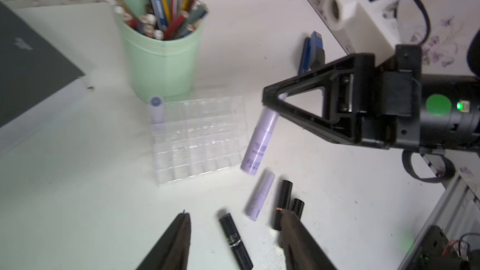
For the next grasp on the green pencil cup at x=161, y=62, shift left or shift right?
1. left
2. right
1. left
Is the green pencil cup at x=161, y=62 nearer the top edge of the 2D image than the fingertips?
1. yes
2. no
1. yes
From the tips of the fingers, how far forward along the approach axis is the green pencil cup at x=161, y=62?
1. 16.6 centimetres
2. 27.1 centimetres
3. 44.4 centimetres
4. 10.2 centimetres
1. 16.6 centimetres
